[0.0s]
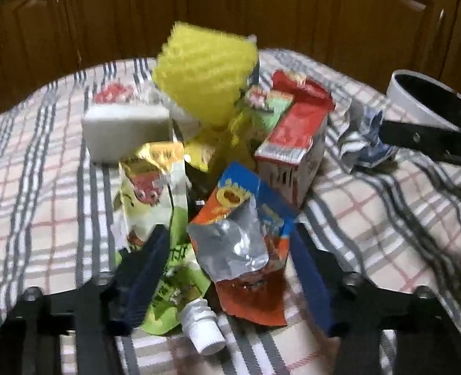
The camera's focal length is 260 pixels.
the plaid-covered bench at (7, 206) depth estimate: 18.9 centimeters.
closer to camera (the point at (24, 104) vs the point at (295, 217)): The point at (295, 217).
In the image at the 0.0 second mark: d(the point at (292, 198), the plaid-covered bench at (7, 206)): 26.2 centimeters.
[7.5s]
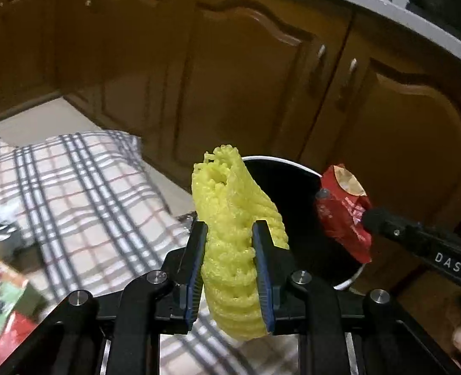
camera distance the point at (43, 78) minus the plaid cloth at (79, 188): 82.0 centimeters.
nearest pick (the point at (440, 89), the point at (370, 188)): The point at (440, 89).
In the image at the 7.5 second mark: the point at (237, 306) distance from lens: 10.3 centimeters.
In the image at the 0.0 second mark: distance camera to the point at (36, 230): 17.5 centimeters.
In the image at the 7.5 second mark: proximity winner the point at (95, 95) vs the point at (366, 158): The point at (366, 158).
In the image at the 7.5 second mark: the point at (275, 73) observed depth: 54.5 centimeters.
